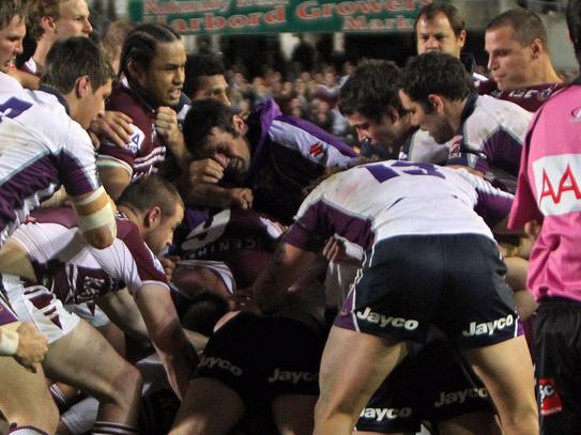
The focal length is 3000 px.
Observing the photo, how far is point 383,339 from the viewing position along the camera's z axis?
35.3 feet

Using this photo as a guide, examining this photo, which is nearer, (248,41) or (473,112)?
(473,112)

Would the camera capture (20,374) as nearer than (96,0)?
Yes

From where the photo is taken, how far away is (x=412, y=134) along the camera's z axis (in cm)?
1371

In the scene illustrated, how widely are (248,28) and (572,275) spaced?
172ft

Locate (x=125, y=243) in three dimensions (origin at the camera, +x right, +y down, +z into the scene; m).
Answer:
(-0.70, 0.11, 12.74)

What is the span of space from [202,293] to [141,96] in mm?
985

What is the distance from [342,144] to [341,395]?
163 inches

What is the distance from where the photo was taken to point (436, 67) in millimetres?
12545

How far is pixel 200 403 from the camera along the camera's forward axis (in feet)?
39.6

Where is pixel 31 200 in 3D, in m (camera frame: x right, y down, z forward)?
(-1.07, -0.07, 12.42)

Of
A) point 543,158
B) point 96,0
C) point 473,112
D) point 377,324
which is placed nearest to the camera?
point 543,158

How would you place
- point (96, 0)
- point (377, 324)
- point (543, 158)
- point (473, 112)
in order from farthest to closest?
point (96, 0) > point (473, 112) > point (377, 324) > point (543, 158)

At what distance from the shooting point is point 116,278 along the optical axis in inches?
502

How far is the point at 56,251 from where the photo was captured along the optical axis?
12.8 m

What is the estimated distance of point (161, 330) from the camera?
1252 cm

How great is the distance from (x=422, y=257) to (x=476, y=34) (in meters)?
50.0

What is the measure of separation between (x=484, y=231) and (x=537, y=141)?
7.17ft

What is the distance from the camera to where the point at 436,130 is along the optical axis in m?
12.8

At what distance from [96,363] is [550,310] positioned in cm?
391

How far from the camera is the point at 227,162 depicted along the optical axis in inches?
559

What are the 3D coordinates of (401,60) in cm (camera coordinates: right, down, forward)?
(230, -325, 6216)

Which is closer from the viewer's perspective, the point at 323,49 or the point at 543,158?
the point at 543,158
